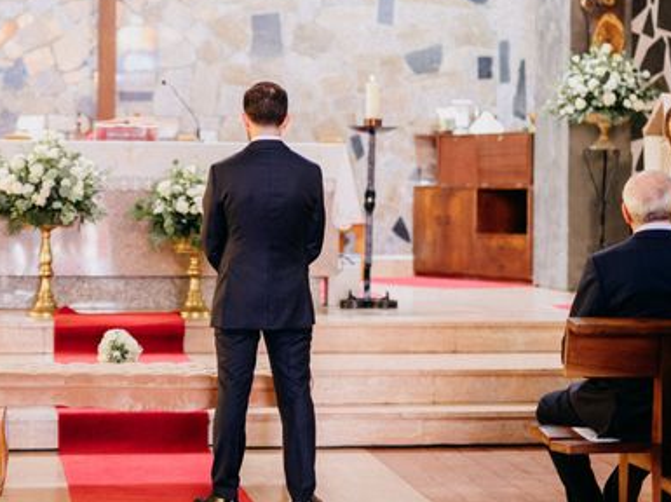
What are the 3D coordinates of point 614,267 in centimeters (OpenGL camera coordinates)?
(95, -6, -497)

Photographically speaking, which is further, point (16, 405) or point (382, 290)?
point (382, 290)

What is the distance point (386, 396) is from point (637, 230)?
294 cm

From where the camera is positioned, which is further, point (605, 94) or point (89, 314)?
point (605, 94)

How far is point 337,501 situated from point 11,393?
1.44 meters

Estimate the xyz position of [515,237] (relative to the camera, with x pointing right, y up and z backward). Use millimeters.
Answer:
(1465, 107, -11893)

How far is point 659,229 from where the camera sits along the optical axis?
194 inches

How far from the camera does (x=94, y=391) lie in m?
6.21

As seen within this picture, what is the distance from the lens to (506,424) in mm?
7558

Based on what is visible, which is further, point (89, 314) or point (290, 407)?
point (89, 314)

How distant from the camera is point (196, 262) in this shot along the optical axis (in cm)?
858

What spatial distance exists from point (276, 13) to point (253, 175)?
23.6ft

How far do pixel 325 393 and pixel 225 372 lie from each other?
193cm

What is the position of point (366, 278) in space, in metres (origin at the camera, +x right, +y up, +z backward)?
(0.20, -0.18, -9.51)

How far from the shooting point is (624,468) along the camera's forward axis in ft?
17.3

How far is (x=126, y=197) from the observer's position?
352 inches

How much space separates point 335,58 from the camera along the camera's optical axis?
12782 millimetres

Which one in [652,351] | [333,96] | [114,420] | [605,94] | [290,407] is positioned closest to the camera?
[652,351]

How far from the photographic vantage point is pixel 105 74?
1188cm

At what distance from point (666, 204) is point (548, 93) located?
648 cm

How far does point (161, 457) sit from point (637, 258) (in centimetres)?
296

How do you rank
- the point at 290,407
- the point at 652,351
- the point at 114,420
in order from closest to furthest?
the point at 652,351 → the point at 290,407 → the point at 114,420

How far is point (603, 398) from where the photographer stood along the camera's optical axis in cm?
505
